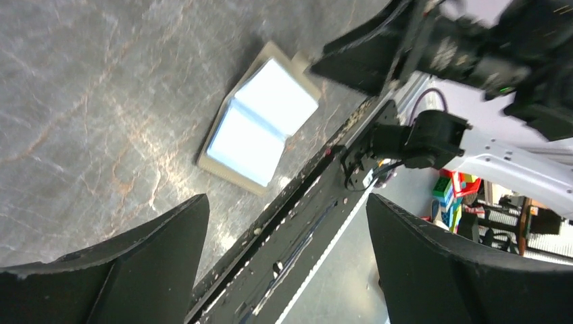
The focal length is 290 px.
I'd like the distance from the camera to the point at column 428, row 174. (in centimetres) 77.3 cm
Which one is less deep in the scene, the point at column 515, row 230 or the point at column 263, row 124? The point at column 263, row 124
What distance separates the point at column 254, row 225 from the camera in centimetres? 37.3 cm
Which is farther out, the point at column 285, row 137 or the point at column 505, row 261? The point at column 285, row 137
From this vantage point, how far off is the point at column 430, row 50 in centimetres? 27.7 cm
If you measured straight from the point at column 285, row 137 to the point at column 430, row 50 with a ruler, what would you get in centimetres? 18.7 cm
